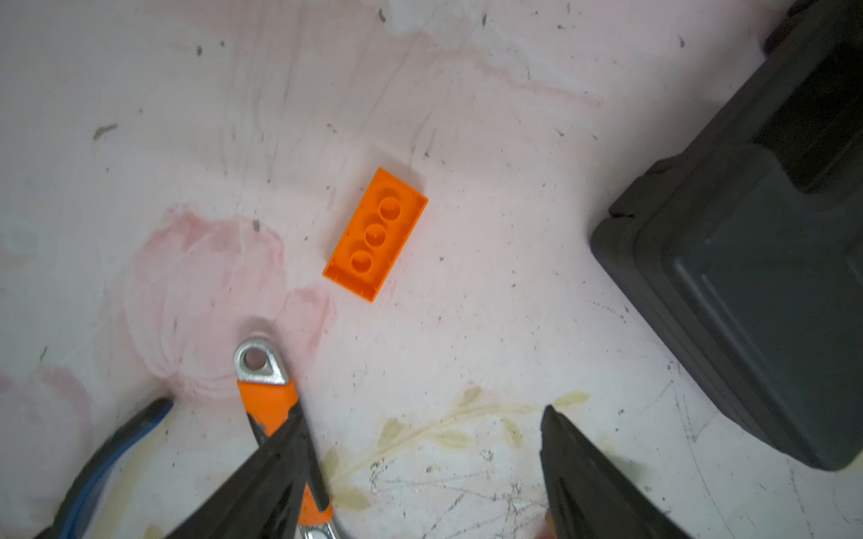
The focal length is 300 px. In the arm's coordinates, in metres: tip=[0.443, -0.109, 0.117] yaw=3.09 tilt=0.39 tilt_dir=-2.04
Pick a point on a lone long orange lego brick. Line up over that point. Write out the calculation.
Lone long orange lego brick: pixel (375, 233)
Spot straight below the gripper: (400, 330)
Offset right in the image: about -0.014 m
Offset up in the image: about 0.057 m
Image right, in the arm's axes = (cos(yaw), sin(yaw)) = (cos(3.09), sin(3.09)) = (-0.999, 0.052)
Image up, in the arm's axes = (-sin(yaw), cos(yaw)) = (-0.052, -0.999)
Move = offset right * image right + offset up * image up = -0.014 * (-0.999, 0.052) + 0.057 * (-0.052, -0.999) = (0.011, -0.058) m
Goal = tip + move = (0.443, -0.109) + (0.011, -0.058) = (0.454, -0.167) m
Distance to move = sqrt(0.011^2 + (-0.058)^2) = 0.059 m
Already lined up (within 0.02 m)? 0.059 >= 0.02, so no
